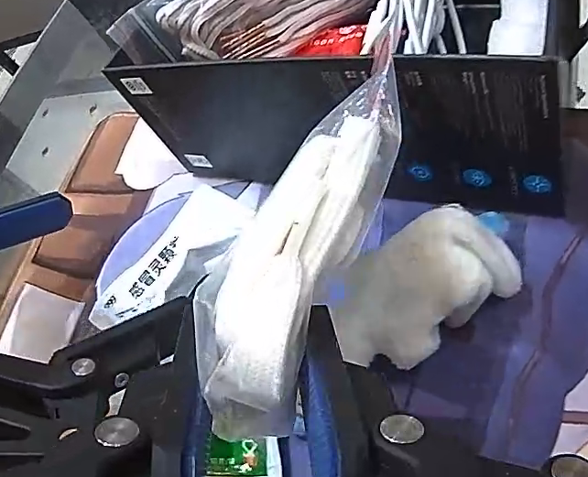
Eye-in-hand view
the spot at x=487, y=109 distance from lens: 155 millimetres.
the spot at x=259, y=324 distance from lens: 109 millimetres.
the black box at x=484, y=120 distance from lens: 160 millimetres.
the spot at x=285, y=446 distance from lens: 189 millimetres.
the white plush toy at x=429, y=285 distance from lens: 162 millimetres.
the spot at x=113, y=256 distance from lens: 270 millimetres.
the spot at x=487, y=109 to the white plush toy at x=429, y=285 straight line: 54 millimetres.
